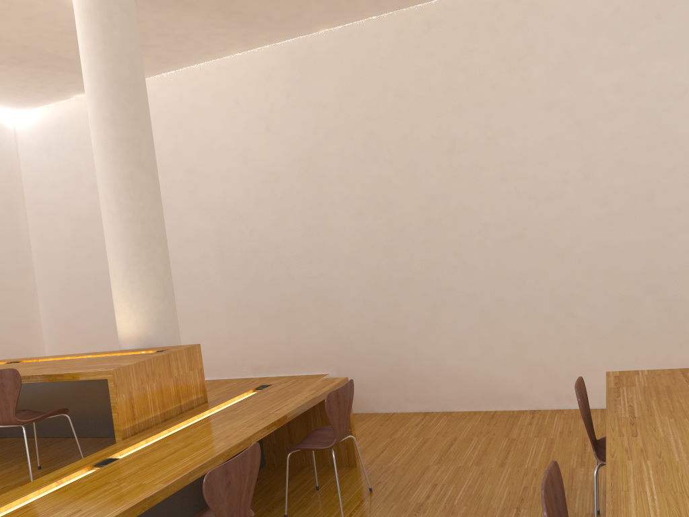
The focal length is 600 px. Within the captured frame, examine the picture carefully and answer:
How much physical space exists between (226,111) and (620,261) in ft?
12.4

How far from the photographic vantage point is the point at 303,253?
5568 millimetres

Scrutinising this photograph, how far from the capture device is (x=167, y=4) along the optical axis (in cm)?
457

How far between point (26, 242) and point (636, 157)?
6.43 metres

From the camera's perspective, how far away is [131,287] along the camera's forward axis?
13.7ft

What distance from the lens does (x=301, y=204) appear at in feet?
18.2

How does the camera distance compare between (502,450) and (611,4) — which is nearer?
(502,450)

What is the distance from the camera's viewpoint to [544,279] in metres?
4.72

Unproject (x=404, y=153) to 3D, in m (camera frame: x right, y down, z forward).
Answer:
(0.51, -0.90, 5.12)

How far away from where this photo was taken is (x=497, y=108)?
4791 mm

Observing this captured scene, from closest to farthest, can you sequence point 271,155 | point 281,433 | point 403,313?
1. point 281,433
2. point 403,313
3. point 271,155

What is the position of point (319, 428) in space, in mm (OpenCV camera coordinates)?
(-151, 1042, 3661)

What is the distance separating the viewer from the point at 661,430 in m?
2.25

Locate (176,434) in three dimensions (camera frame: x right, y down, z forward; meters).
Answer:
(-0.89, 0.93, 3.16)

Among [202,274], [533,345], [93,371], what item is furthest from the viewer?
[202,274]

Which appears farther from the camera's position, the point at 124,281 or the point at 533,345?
the point at 533,345

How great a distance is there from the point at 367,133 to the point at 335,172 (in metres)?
0.45

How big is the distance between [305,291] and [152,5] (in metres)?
2.69

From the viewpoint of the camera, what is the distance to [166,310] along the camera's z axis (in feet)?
14.0

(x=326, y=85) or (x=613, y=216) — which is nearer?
(x=613, y=216)

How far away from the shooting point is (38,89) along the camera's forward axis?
620 cm

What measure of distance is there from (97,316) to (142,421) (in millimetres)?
3669

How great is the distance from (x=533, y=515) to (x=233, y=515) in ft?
5.11
